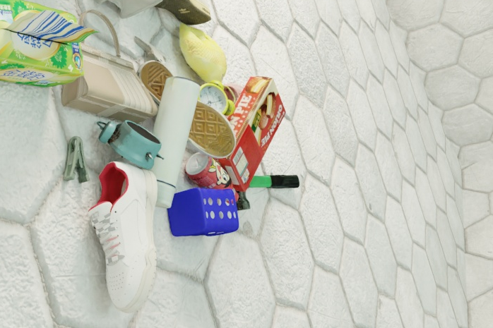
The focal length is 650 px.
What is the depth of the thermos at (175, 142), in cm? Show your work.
Opposite edges: (186, 78), (157, 205)
Physical size across the line of sight ≈ 23.1 cm
Size in the image = √((186 − 157)² + (205 − 78)²) = 130 px
Distance = focal length × physical size / size in the image = 650 × 23.1 / 130 = 115.5 cm
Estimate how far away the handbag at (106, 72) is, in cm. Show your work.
Opposite edges: (100, 11), (100, 116)
Physical size across the line of sight ≈ 18.3 cm
Size in the image = 116 − 11 = 105 px
Distance = focal length × physical size / size in the image = 650 × 18.3 / 105 = 113.3 cm
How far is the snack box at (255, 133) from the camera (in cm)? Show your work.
Opposite edges: (273, 80), (227, 173)
Physical size across the line of sight ≈ 22.2 cm
Size in the image = √((273 − 227)² + (173 − 80)²) = 104 px
Distance = focal length × physical size / size in the image = 650 × 22.2 / 104 = 138.8 cm
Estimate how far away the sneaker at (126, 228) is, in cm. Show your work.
Opposite edges: (123, 163), (121, 311)
Physical size across the line of sight ≈ 23.0 cm
Size in the image = √((123 − 121)² + (311 − 163)²) = 148 px
Distance = focal length × physical size / size in the image = 650 × 23.0 / 148 = 101.0 cm
